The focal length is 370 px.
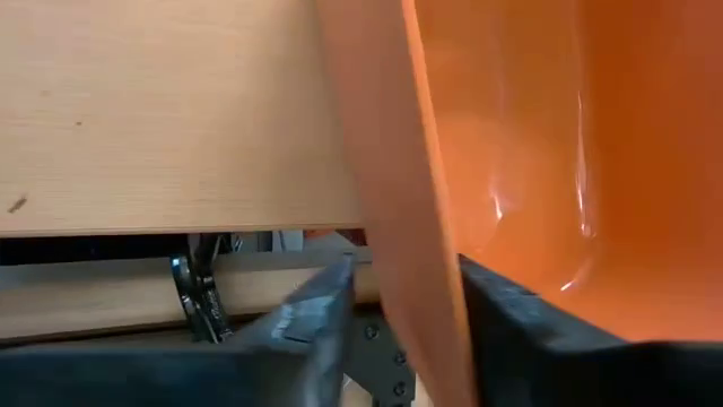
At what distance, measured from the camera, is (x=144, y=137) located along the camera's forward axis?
149mm

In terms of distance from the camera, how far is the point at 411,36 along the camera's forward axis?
0.262 ft

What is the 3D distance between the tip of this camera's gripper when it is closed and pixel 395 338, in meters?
0.14

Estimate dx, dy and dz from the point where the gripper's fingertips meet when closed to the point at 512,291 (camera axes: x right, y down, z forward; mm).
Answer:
(20, 0, -32)

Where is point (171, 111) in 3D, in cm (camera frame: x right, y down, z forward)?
(-8.3, -3.9, 15.2)

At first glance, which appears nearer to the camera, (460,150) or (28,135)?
(28,135)

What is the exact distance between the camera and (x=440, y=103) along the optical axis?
0.660 feet

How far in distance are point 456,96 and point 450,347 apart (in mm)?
152

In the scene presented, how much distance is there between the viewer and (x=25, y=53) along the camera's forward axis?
135 millimetres

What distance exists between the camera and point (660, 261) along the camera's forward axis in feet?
0.66

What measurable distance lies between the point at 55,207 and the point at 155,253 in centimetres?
5.4

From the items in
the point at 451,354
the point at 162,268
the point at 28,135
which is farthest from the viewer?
the point at 162,268

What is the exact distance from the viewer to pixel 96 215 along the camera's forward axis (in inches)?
5.72

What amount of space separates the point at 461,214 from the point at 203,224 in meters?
0.13

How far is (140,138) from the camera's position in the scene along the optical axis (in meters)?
0.15

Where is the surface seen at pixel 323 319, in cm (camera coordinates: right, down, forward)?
(-0.8, 2.2, 6.9)

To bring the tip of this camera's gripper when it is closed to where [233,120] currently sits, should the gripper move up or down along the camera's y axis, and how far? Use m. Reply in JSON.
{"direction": "up", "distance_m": 0.056}

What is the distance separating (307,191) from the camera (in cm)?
17.3

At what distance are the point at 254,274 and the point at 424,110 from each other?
0.16 meters

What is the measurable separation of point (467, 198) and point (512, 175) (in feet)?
0.11

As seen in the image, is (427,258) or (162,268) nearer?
(427,258)

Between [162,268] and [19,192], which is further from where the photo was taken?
[162,268]

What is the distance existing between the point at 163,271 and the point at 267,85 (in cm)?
11.1

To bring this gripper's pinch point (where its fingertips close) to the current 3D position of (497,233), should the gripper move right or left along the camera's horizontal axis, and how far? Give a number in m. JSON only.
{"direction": "right", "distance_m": 0.065}

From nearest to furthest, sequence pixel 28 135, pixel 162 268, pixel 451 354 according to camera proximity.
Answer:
pixel 451 354 → pixel 28 135 → pixel 162 268

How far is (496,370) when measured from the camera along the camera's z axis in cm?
7.6

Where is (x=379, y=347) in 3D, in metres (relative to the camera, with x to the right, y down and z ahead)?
(0.007, 0.091, 0.231)
